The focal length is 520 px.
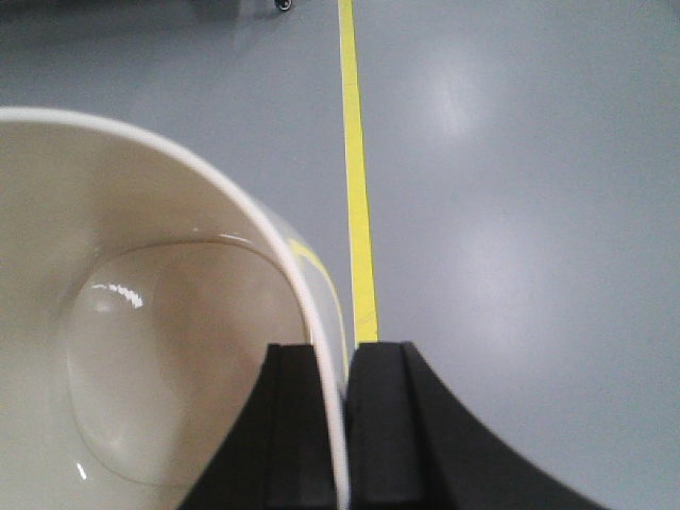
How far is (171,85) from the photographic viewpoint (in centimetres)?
190.4

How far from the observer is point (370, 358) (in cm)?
11.2

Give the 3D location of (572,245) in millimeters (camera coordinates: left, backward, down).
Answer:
(-559, -1277, 23)

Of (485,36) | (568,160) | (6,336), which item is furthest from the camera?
(485,36)

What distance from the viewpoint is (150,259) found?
8.08 inches

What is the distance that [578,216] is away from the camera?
1.33m

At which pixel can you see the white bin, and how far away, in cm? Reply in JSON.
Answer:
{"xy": [159, 350], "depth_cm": 20.9}

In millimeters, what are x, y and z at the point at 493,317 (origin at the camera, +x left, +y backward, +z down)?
(-345, -1188, 182)

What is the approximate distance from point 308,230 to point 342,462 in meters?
1.33

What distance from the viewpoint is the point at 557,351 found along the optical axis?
3.683ft

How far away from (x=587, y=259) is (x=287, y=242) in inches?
50.03

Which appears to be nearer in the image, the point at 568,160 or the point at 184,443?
the point at 184,443

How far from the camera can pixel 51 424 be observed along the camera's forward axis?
19.5 cm

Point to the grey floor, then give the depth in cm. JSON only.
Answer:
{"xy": [511, 211], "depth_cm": 136.7}

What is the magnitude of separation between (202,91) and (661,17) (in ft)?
5.20

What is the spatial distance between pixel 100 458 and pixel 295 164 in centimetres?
141.0

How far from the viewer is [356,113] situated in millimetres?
1689

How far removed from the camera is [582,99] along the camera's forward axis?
1590mm

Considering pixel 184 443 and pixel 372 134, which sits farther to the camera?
pixel 372 134
